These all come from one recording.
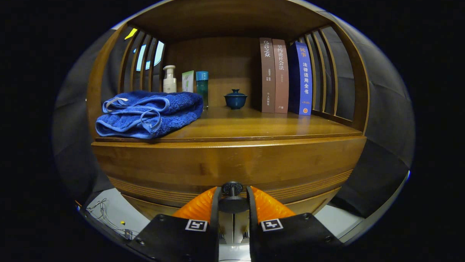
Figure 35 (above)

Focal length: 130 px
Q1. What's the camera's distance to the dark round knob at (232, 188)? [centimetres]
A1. approximately 12.8 cm

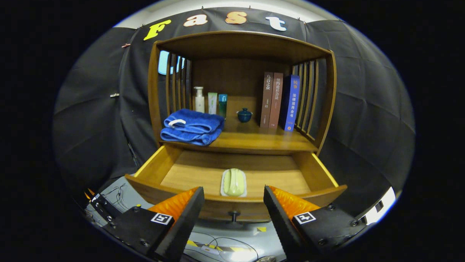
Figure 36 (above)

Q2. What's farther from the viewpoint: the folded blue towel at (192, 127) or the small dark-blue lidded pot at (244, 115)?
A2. the small dark-blue lidded pot

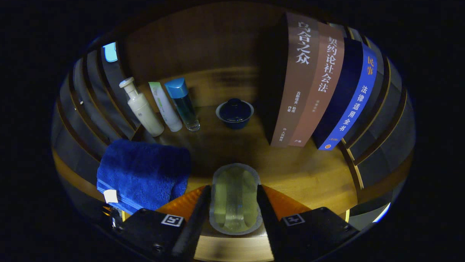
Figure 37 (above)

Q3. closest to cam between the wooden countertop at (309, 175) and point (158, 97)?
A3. the wooden countertop at (309, 175)

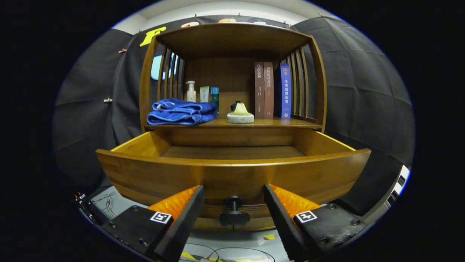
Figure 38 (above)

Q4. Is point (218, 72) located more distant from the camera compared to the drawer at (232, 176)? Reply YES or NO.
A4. YES

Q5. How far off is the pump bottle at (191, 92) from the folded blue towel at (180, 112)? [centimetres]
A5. approximately 25.3 cm

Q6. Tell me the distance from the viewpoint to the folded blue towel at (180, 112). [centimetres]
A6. approximately 31.1 cm

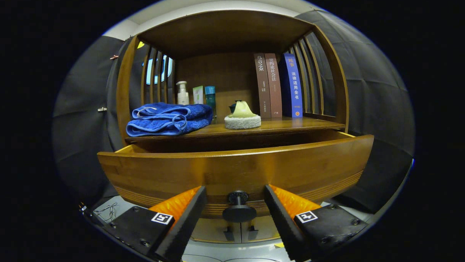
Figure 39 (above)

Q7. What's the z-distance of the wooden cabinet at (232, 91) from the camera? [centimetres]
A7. approximately 53.5 cm

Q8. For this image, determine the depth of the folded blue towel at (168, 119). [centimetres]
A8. approximately 22.2 cm

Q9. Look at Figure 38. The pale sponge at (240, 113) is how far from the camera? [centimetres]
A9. approximately 32.3 cm

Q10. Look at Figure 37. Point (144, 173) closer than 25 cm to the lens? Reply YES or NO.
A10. YES

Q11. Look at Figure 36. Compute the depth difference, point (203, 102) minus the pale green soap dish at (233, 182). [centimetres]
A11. approximately 23.1 cm

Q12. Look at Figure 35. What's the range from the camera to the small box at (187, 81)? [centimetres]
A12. approximately 34.7 cm

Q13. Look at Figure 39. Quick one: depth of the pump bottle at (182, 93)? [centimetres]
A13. approximately 43.1 cm

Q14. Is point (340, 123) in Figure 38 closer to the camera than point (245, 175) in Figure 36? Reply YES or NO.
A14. NO

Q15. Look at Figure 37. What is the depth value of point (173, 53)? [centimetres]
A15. approximately 21.3 cm

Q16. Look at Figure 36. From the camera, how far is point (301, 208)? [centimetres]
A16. approximately 7.3 cm

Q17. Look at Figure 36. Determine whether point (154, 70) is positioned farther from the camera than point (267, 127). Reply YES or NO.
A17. NO

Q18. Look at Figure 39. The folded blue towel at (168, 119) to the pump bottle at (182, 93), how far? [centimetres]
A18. approximately 26.0 cm

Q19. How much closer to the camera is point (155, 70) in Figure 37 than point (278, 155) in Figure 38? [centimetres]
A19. 13.0 cm

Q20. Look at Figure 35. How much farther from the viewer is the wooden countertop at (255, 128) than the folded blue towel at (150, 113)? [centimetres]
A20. approximately 4.1 cm

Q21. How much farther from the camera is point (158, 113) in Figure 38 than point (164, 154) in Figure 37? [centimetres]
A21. 13.4 cm

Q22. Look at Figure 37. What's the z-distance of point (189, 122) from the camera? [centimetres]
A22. approximately 26.2 cm

